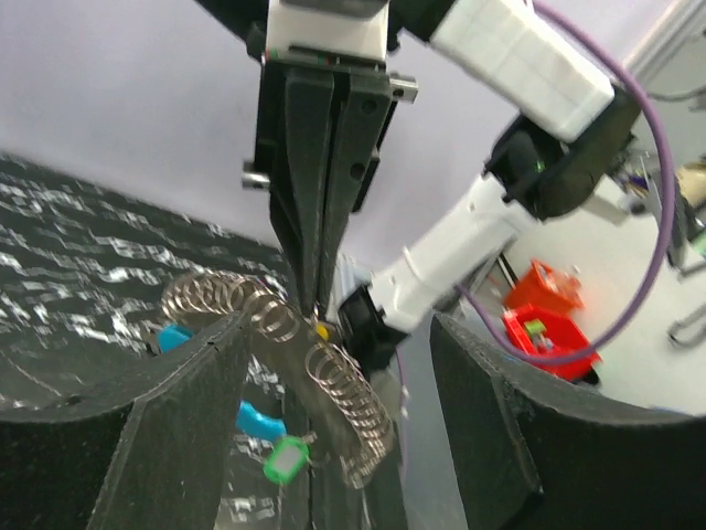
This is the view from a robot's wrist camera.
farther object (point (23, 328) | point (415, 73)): point (415, 73)
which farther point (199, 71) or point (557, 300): point (557, 300)
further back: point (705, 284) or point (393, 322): point (705, 284)
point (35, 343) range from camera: 17.3 in
